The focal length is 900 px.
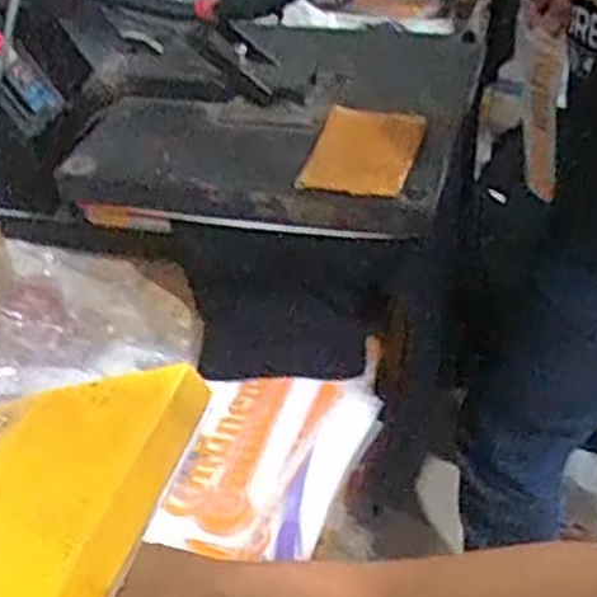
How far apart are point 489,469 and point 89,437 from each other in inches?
37.14

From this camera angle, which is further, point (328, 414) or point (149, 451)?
point (328, 414)

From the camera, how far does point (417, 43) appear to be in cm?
130.3

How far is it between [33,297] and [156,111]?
0.255m

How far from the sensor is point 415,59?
4.360 ft

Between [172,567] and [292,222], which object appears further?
[292,222]

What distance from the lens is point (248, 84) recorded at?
1040 millimetres

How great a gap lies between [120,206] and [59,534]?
694 millimetres

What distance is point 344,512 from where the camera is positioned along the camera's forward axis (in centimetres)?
154.0

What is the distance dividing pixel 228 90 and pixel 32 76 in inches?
8.38

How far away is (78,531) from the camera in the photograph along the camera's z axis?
0.315 m

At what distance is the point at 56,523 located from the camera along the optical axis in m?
0.313

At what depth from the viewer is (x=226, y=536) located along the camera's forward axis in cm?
76.8

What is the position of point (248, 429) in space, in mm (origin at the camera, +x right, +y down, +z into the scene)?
(-49, 129, 874)

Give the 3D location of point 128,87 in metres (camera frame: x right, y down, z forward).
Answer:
(-0.193, -0.237, 1.068)

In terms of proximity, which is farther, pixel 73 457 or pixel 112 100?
pixel 112 100

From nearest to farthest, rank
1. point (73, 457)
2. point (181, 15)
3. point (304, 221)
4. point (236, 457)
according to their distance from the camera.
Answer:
point (73, 457) < point (236, 457) < point (304, 221) < point (181, 15)

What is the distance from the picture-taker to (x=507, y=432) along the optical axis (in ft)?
3.782

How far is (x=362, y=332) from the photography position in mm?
1010

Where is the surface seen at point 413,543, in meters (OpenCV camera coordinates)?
(0.210, 0.446, 1.604)

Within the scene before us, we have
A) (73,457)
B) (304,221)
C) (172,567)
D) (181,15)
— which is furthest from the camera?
(181,15)

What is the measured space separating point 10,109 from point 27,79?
1.47 inches

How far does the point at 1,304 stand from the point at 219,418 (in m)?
0.292
